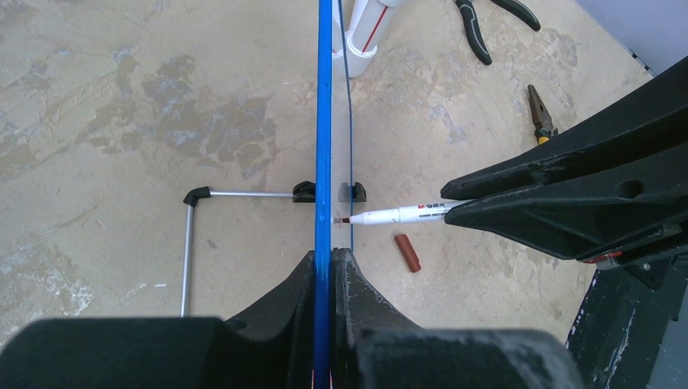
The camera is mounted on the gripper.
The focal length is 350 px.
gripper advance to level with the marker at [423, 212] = 1.6 in
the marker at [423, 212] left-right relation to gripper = right
